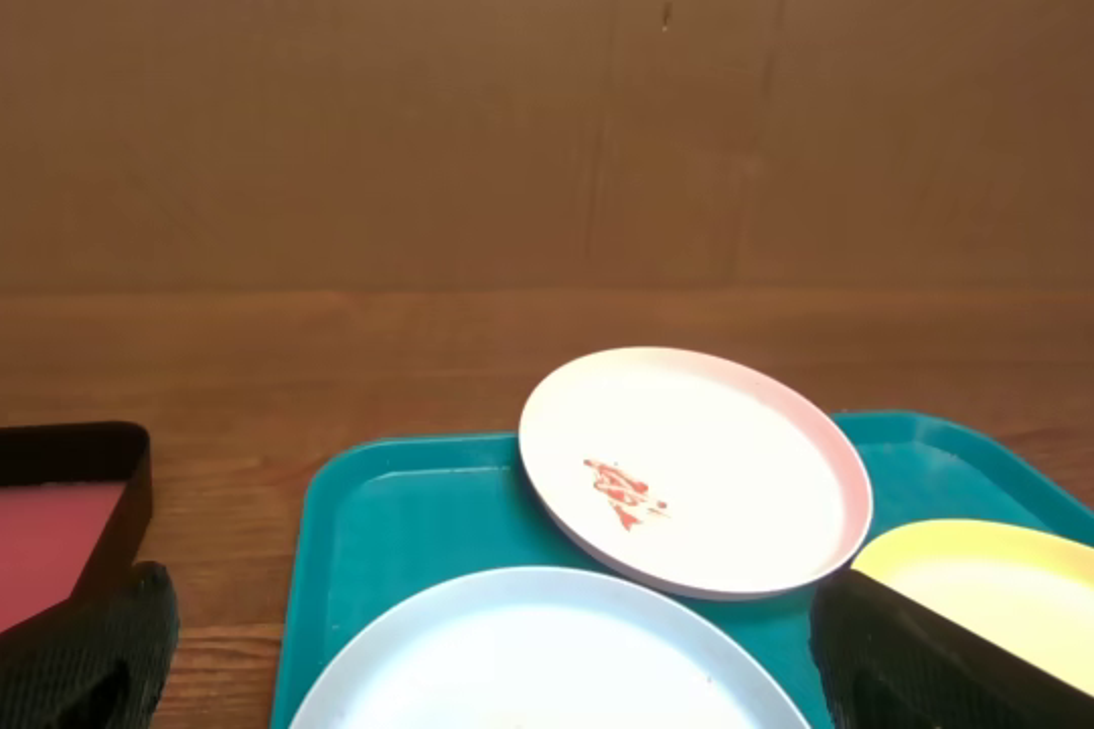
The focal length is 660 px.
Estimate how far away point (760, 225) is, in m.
0.627
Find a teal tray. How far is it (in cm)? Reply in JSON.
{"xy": [424, 513], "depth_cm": 34.9}
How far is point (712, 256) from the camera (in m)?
0.637
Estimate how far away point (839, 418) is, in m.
0.415
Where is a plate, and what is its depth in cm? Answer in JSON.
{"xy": [699, 476], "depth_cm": 37.2}
